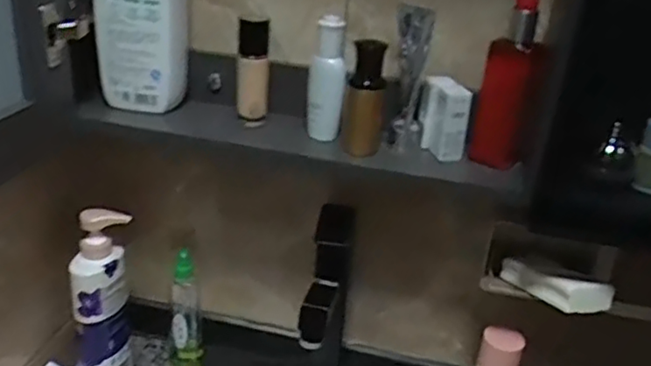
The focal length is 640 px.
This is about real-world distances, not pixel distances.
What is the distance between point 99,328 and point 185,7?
399 mm

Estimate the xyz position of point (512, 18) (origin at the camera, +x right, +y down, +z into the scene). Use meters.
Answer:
(0.177, -0.155, 0.609)

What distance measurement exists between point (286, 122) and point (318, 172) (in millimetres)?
87

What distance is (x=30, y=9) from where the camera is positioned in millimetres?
597

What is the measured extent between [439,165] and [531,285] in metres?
0.16

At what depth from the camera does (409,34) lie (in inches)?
25.25

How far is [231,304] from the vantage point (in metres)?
0.90

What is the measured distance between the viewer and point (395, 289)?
0.82 meters

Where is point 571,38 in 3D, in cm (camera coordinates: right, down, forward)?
(21.3, -12.4, 55.5)

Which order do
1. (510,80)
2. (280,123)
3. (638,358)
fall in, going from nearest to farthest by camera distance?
(510,80), (280,123), (638,358)

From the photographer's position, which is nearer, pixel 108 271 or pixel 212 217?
pixel 108 271

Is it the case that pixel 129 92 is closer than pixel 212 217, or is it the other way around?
pixel 129 92

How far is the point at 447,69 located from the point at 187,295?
0.42 metres

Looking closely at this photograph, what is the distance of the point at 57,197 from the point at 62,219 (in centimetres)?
2.9

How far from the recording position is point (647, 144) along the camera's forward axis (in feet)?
2.03

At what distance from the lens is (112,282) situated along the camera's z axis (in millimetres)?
781

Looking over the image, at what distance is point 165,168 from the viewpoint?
845 millimetres

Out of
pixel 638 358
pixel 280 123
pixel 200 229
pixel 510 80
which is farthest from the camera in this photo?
pixel 200 229

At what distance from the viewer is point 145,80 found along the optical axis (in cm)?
70.0

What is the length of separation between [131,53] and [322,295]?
1.092 feet

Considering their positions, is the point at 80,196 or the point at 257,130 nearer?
the point at 257,130

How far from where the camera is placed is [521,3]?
59.7cm

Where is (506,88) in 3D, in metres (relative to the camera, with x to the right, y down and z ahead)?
(0.175, -0.091, 0.624)
